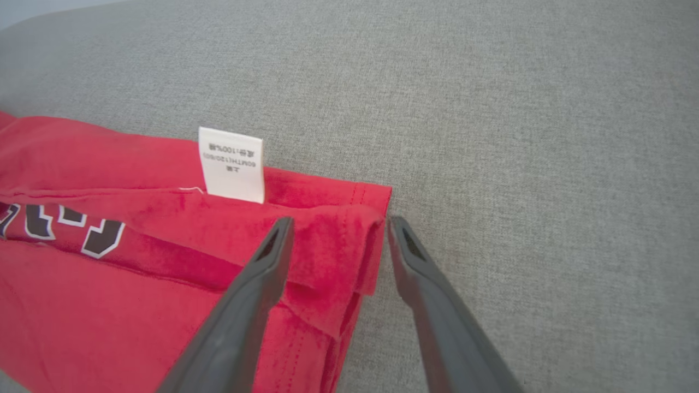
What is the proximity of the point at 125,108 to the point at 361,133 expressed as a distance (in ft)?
0.588

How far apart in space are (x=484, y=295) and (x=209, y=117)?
184mm

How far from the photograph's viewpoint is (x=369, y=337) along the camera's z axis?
0.110 meters

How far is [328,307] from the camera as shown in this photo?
10.0 cm

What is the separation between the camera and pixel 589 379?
0.094m

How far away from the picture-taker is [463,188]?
0.418 ft

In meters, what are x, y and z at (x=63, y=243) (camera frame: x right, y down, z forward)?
(-0.167, 0.029, 0.148)

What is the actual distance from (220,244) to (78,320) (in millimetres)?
91

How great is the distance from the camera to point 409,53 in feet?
0.569

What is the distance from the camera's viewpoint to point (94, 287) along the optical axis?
0.431 ft

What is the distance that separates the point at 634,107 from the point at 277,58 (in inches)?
8.55

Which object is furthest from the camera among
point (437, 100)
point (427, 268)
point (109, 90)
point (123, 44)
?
point (123, 44)

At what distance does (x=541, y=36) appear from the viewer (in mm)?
166

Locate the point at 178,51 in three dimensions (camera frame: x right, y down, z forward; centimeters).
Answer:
(-14.1, -11.9, 21.7)

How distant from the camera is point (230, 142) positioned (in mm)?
100

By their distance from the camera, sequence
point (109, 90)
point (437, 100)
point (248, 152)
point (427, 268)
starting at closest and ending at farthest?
point (427, 268)
point (248, 152)
point (437, 100)
point (109, 90)

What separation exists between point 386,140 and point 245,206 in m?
0.079

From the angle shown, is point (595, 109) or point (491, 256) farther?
point (595, 109)

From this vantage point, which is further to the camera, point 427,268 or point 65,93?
point 65,93

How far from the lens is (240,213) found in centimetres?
11.6

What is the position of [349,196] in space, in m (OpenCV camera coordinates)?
(0.000, 0.001, 0.126)

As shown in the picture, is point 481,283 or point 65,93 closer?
point 481,283

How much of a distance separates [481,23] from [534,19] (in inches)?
1.39
